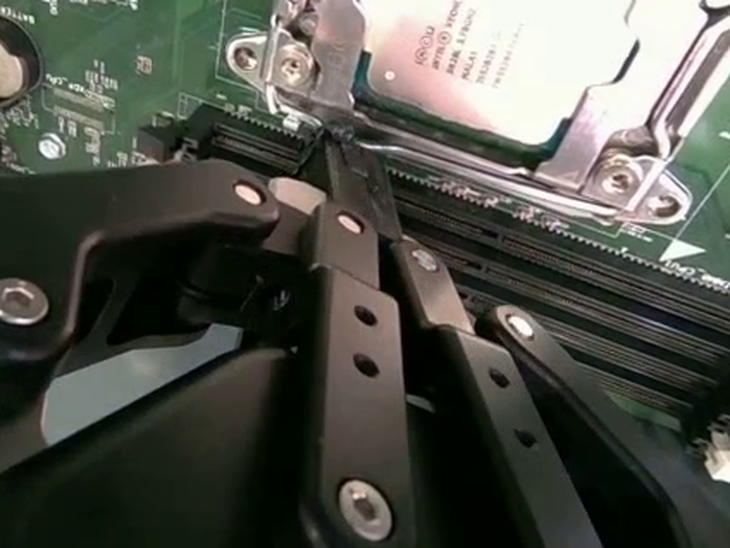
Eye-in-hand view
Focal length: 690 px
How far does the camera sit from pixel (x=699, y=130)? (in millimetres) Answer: I'd say 136 millimetres.
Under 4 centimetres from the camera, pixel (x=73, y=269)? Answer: no
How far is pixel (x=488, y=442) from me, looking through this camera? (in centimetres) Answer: 8.7 centimetres.
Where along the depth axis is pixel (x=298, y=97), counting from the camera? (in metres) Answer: 0.146 metres or so.
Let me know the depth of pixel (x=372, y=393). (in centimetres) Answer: Around 8.2 centimetres.
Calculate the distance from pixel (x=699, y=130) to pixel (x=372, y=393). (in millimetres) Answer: About 93 millimetres, straight-line.
